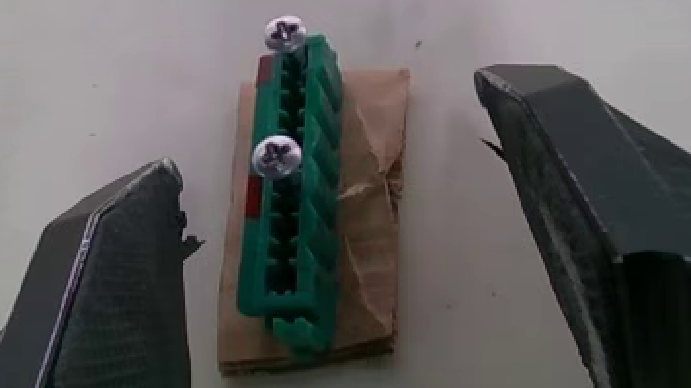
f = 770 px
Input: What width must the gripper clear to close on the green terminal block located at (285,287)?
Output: 1.2 cm.
